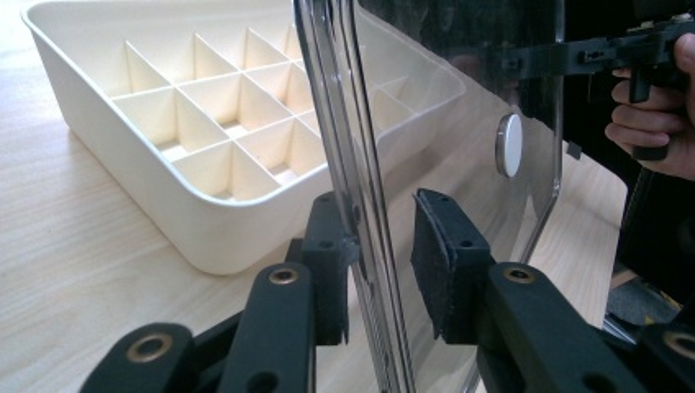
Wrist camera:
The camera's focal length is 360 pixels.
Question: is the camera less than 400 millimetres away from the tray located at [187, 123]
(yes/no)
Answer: Yes.

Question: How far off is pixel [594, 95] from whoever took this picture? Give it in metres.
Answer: 0.317 metres.

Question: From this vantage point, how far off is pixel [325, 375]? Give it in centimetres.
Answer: 19.8 centimetres.

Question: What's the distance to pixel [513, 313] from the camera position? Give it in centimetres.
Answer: 6.0 centimetres.

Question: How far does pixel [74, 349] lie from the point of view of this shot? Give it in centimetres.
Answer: 16.9 centimetres.

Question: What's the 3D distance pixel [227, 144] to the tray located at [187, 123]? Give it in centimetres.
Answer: 5.1 centimetres.

